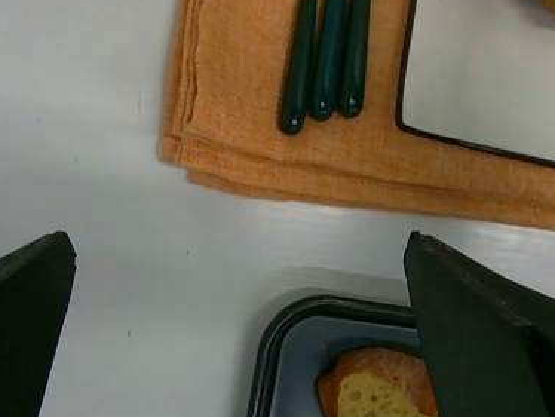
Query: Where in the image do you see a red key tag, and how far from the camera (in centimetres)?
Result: not in view
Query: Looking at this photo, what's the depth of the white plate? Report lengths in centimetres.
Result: 33.8
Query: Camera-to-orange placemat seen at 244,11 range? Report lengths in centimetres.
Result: 32.3
